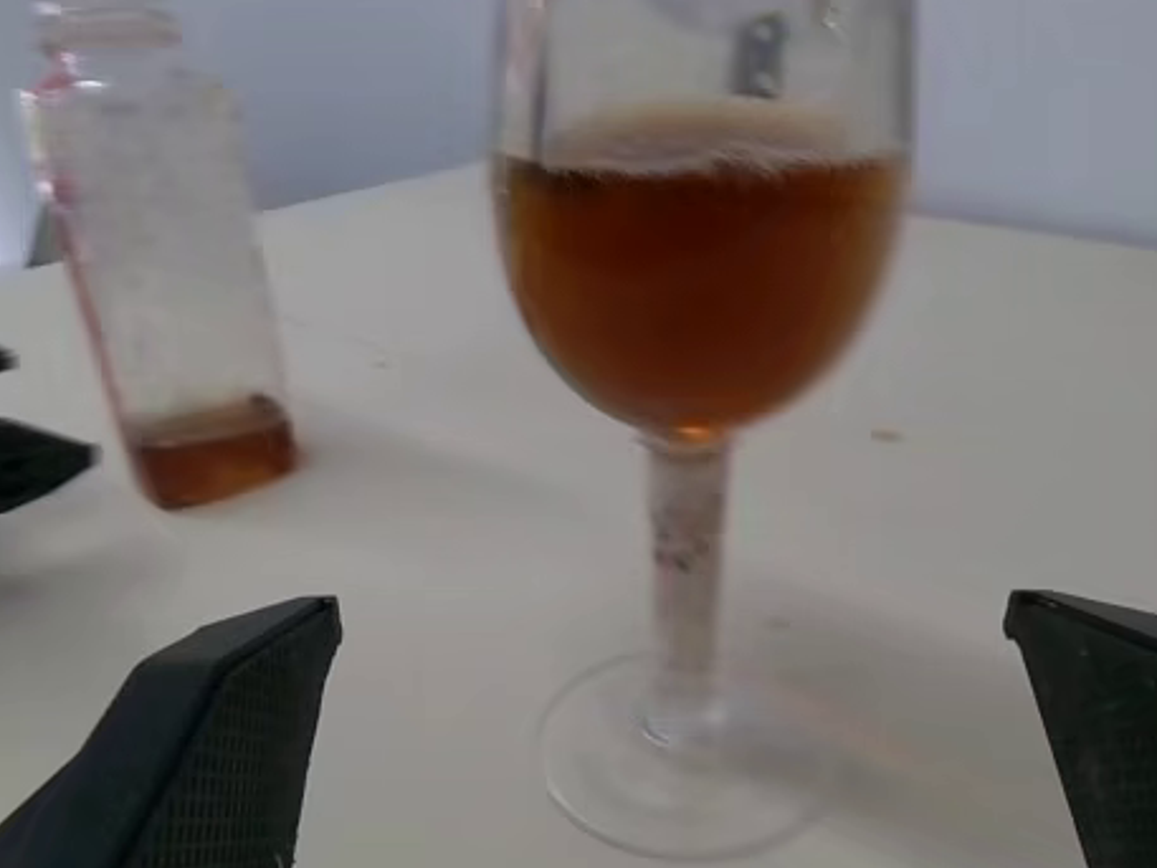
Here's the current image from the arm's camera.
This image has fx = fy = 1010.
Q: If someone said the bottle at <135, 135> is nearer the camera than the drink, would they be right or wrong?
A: Wrong.
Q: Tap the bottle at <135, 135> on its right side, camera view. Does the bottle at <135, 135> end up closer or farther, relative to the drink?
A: Farther.
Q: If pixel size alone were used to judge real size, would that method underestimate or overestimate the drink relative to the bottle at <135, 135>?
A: Overestimate.
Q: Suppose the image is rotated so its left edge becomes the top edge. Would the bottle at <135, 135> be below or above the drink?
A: Above.
